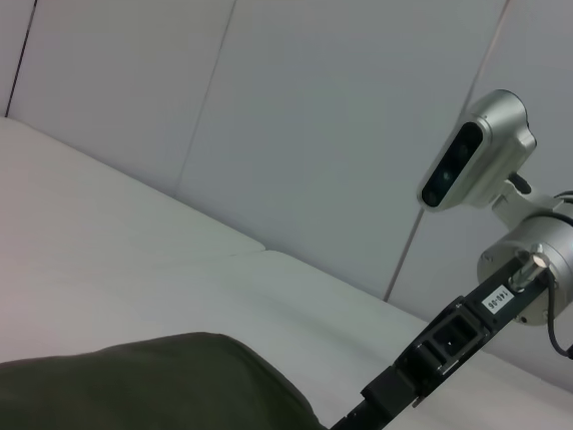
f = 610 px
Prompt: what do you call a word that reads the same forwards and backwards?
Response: a palindrome

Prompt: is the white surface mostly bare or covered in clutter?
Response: it's mostly bare.

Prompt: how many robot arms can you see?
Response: just one

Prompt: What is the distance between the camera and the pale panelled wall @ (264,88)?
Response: 94.0cm

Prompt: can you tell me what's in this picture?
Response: a robot arm with a silver camera and a black gripper reaches over a white surface next to a dark green object, with pale wall panels behind.

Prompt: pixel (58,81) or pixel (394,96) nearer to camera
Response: pixel (394,96)

